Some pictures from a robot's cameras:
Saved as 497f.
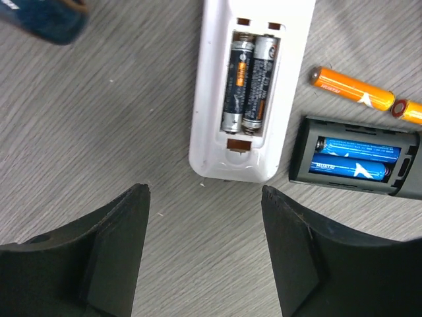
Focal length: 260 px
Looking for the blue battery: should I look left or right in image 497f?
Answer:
right
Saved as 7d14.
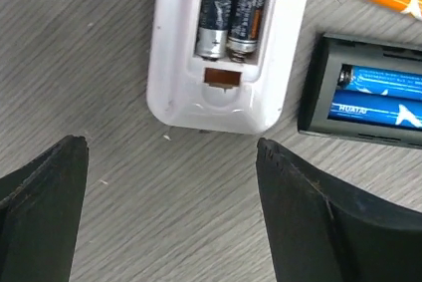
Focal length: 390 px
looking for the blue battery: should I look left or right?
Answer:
right
